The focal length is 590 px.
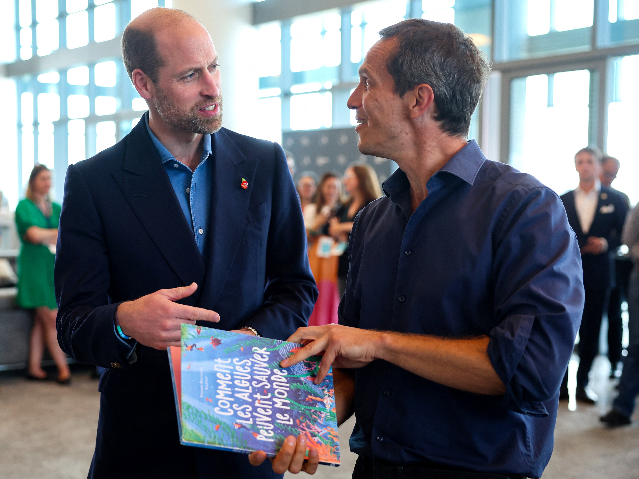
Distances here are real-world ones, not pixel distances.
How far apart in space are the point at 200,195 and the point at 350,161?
7100mm

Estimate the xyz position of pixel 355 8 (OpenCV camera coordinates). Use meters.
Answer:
(0.52, -3.28, 8.41)

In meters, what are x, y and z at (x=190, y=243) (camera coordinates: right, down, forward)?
(-0.32, 0.01, 1.46)

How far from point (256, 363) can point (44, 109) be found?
1479 cm

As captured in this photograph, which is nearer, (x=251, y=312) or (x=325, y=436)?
(x=325, y=436)

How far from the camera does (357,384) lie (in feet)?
4.55

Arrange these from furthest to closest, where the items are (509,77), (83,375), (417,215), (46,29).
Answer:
1. (46,29)
2. (509,77)
3. (83,375)
4. (417,215)

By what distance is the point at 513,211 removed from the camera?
45.7 inches

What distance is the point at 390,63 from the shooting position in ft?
4.33

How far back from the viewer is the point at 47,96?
45.6ft

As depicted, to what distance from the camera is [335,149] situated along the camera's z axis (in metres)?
8.70

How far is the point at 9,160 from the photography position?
1471 centimetres

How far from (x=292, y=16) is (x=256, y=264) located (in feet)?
27.0

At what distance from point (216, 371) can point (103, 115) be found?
12788 millimetres

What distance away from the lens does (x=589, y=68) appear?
6.51 m

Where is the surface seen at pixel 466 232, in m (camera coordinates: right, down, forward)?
(0.30, -0.01, 1.21)

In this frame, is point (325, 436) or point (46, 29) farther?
point (46, 29)

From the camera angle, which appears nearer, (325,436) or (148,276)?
(325,436)

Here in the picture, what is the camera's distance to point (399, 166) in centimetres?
143

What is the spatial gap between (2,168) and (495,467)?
632 inches

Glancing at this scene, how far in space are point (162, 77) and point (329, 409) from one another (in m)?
0.91

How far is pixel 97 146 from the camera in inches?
515

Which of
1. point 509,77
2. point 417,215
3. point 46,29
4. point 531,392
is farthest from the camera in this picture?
point 46,29
